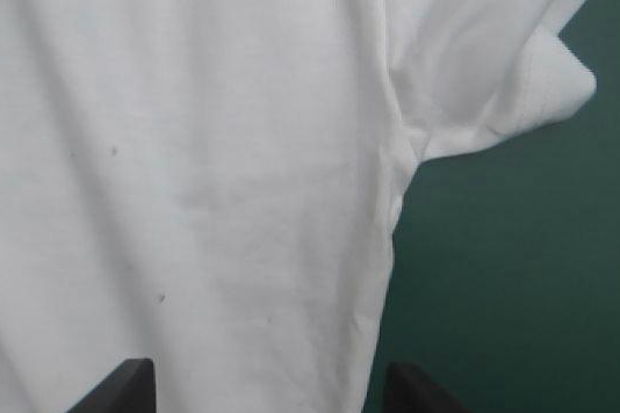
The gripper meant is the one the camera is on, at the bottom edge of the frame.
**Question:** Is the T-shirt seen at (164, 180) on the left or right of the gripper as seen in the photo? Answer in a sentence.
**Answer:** The side of the gripper that the T-shirt seen at (164, 180) is on is the left.

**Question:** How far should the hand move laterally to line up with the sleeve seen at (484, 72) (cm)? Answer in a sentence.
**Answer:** The TCP must translate sideways to align with the sleeve seen at (484, 72), by 7.3cm to the right.

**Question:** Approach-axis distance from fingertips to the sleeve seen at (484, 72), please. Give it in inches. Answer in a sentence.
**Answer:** Depth-wise, along the approach, the sleeve seen at (484, 72) lies in front of the fingers by 3.9in.

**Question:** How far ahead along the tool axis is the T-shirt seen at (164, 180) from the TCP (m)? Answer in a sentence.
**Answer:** Projected onto the approach axis, the distance from the fingertips to the T-shirt seen at (164, 180) comes to 0.099m.

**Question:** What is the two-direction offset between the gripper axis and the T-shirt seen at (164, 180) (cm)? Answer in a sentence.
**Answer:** The in-plane displacement from the gripper axis to the T-shirt seen at (164, 180) amounts to 3.7cm to the left and 2.4cm up.

